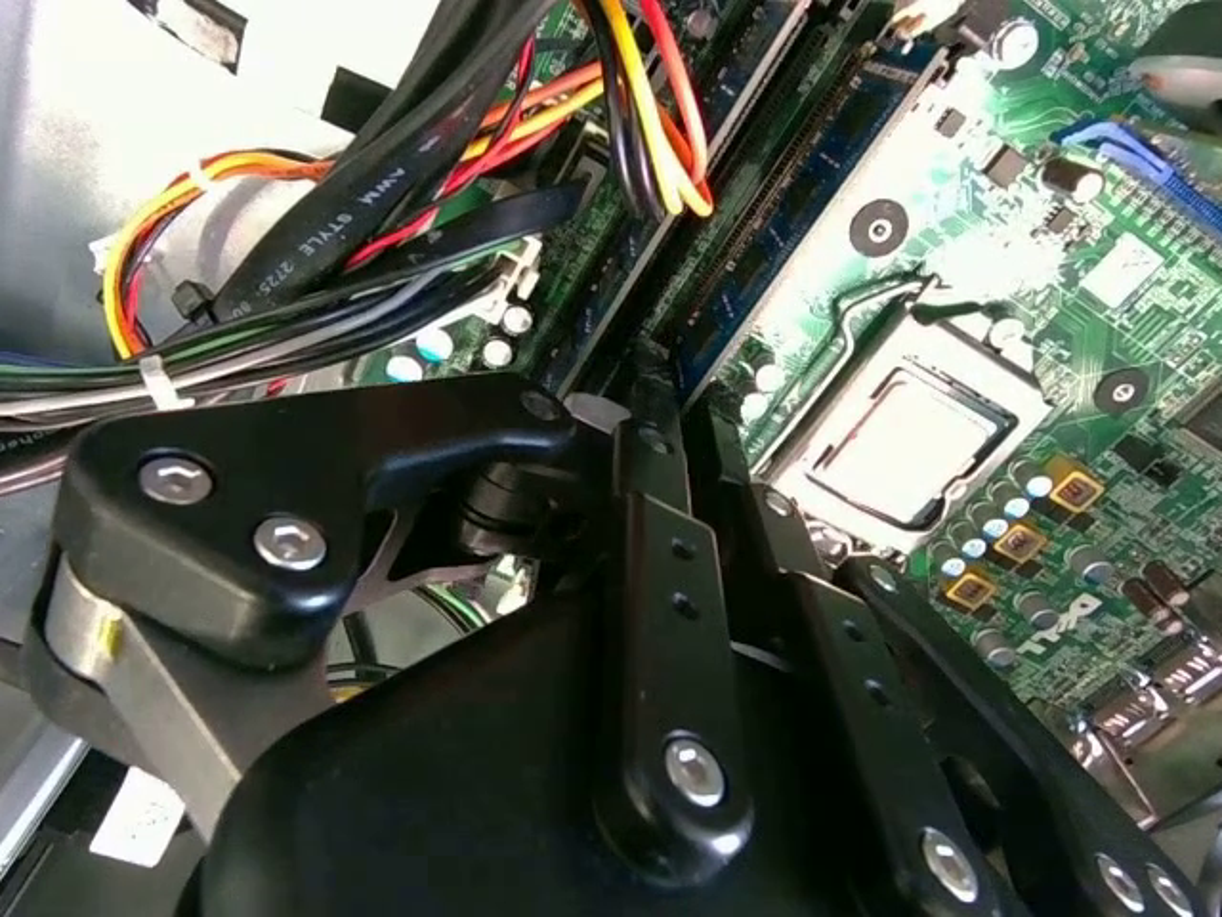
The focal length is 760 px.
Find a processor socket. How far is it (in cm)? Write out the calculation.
Pixel: (927, 409)
Opposite edges: (835, 526), (982, 342)
Size in pixels = sqrt((982 - 835)^2 + (526 - 342)^2) = 236 px
Real size: about 5.4 cm
Distance from the camera = focal length * real size / size in pixels = 760 * 5.4 / 236 = 17.4 cm
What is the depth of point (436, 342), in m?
0.16
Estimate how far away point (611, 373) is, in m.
0.17
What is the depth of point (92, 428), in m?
0.07
